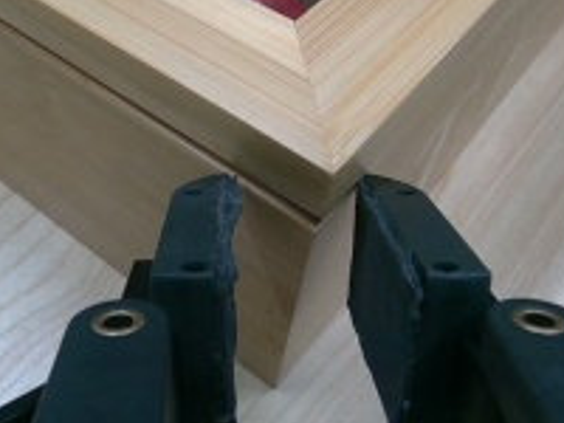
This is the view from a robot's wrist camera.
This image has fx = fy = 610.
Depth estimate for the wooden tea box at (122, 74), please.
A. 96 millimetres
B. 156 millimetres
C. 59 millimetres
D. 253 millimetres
A.

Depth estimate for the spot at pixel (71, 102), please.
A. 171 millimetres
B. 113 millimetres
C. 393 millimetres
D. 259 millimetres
B.

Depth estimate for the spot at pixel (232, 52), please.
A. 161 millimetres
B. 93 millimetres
B.

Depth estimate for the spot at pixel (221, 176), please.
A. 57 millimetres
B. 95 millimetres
B.

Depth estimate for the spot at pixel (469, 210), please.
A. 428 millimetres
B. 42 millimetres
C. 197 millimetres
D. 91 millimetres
C.

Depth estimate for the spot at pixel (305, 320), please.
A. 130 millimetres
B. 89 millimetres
A.

